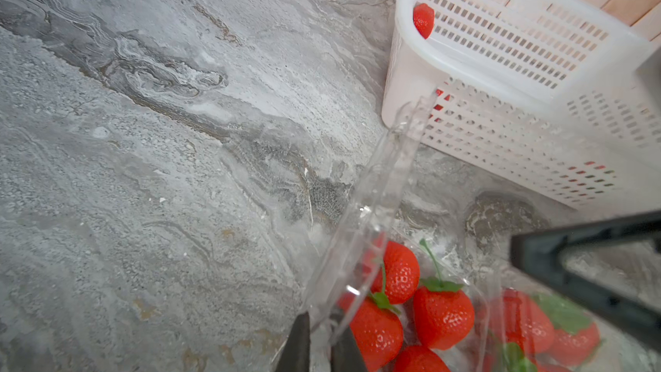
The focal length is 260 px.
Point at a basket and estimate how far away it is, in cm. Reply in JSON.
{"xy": [526, 61], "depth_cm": 35.2}
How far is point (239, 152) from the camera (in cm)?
21.8
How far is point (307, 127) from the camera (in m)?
0.249
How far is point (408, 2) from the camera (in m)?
0.196
